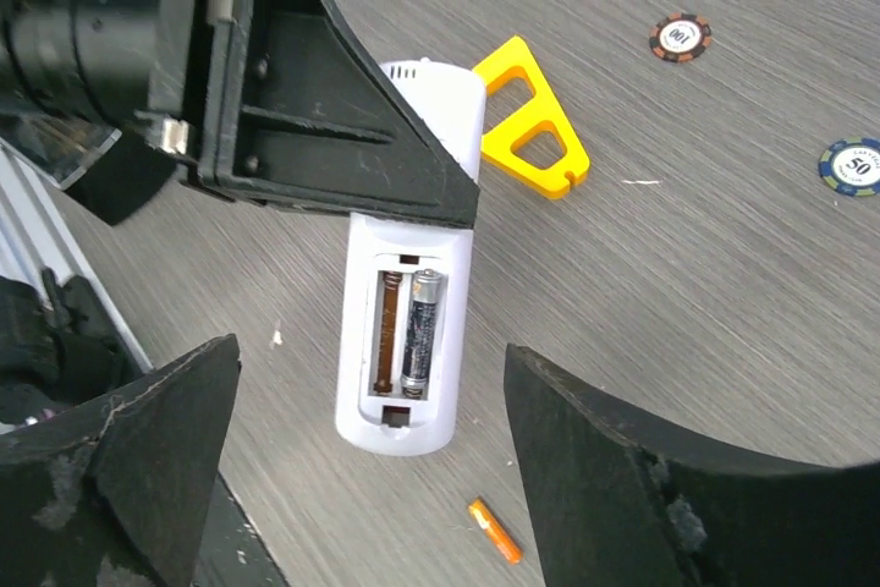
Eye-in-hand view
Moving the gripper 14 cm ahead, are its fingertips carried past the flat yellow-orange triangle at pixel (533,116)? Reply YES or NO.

NO

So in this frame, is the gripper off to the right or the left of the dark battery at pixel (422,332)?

left

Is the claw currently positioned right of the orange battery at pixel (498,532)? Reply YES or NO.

NO

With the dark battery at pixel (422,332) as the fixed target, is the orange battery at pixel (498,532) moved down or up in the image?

up

